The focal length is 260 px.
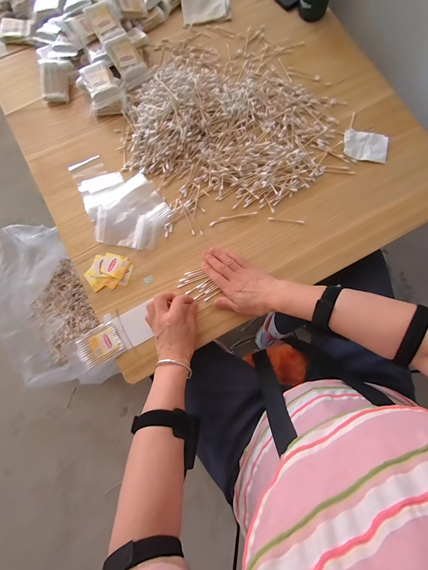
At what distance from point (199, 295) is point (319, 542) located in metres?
0.350

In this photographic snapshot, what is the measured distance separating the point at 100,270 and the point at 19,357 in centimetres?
62.0

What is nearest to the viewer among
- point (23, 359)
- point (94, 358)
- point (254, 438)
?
point (254, 438)

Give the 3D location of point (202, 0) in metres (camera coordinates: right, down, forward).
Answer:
(-0.025, -0.629, 0.558)

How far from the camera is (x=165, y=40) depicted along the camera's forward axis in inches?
22.08

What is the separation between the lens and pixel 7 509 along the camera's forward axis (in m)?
0.973

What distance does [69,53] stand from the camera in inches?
20.95

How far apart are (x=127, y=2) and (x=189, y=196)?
439mm

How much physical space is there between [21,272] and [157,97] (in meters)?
0.668

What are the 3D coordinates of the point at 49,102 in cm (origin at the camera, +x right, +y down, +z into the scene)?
(-34.7, -38.5, 54.1)

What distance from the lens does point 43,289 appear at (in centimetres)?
90.5

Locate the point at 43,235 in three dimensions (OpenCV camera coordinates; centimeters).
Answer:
(-49.0, -14.2, 74.6)

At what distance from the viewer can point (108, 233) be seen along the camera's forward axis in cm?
49.3

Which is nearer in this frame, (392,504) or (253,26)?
(392,504)

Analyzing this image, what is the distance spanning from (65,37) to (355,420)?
0.818 m

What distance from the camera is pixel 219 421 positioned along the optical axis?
0.436 metres

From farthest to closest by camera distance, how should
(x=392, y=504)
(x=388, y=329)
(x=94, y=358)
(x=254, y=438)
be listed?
1. (x=94, y=358)
2. (x=254, y=438)
3. (x=388, y=329)
4. (x=392, y=504)

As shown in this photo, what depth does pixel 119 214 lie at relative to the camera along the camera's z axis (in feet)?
1.622

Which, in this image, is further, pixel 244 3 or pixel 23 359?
pixel 23 359

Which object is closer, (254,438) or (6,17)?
(254,438)

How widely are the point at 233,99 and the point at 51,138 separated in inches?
15.39

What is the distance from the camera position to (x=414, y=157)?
475 millimetres

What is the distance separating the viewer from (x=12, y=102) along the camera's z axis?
550 millimetres
